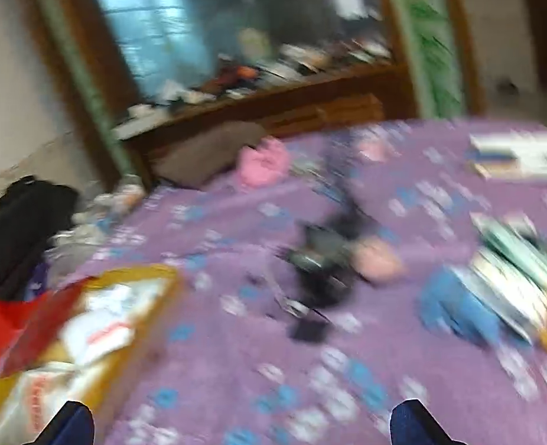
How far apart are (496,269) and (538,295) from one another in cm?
3.9

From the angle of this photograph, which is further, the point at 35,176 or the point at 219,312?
the point at 35,176

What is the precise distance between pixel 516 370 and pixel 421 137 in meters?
0.53

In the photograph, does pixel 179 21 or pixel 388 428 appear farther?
pixel 179 21

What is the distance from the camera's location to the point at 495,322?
227mm

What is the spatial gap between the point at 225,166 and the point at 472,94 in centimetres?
100.0

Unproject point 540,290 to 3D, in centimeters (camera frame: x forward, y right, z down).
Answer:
(22.5, 21.0, 3.9)

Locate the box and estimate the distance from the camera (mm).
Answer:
(142, 332), 329 mm

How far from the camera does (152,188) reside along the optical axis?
1.65 meters

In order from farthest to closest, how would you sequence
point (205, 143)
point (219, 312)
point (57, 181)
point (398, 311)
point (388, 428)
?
point (57, 181) → point (205, 143) → point (219, 312) → point (398, 311) → point (388, 428)

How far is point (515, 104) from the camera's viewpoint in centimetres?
309.6

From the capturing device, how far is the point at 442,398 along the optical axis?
205 mm

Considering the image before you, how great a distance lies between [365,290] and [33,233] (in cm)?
143.9

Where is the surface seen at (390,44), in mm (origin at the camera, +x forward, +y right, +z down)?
(1141, 415, -647)

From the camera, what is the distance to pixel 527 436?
15.6 cm

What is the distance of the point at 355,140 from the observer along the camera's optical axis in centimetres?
68.8

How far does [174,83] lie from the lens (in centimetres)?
143.1

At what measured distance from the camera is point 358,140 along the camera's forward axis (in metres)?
0.68
